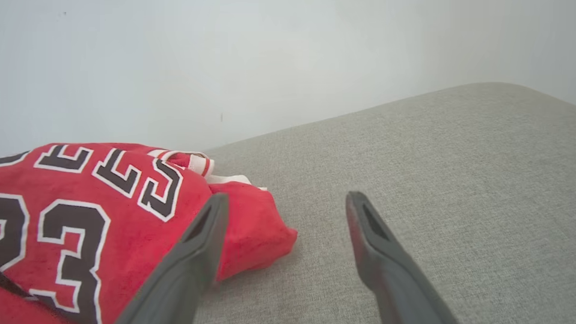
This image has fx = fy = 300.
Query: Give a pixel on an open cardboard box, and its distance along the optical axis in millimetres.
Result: Not in view.
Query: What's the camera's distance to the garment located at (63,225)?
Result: 171 mm.
